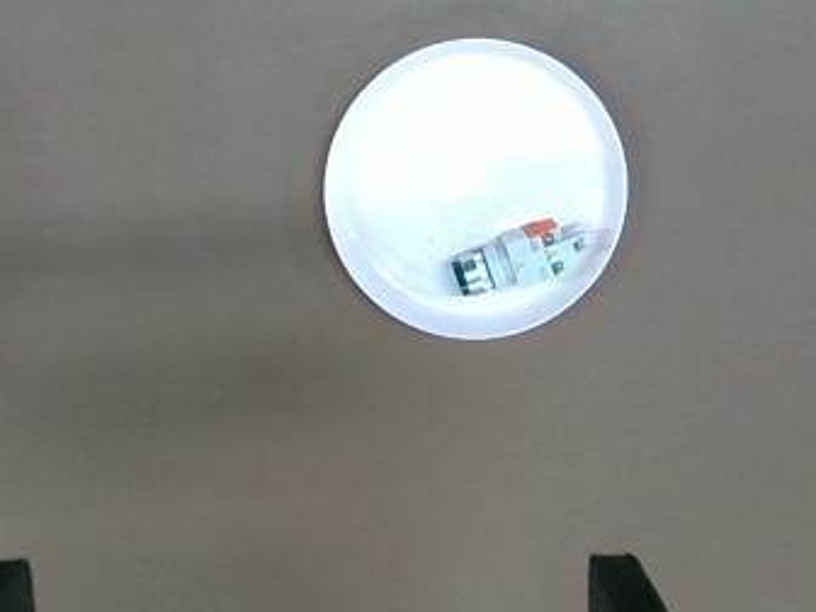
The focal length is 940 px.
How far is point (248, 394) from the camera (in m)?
0.615
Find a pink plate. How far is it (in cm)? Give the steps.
Pixel: (477, 188)
Endpoints: (324, 189), (627, 189)
Size in pixels = 627 - 324 = 303 px
Actual size ≈ 18.6 cm
Depth = focal length × actual size / size in pixels = 940 × 18.6 / 303 = 57.7 cm
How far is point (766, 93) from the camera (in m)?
0.574
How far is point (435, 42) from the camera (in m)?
0.576
